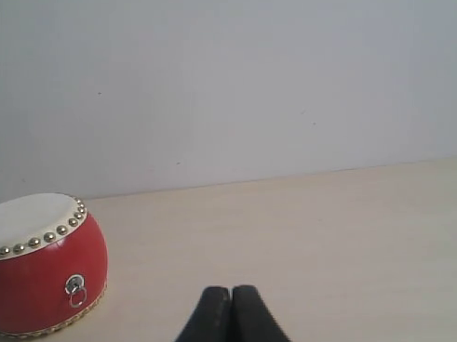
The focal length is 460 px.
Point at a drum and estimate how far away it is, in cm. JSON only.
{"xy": [33, 255], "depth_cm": 41.2}
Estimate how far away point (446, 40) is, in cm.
61.9
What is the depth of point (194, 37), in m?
0.625
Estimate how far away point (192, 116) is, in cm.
67.6
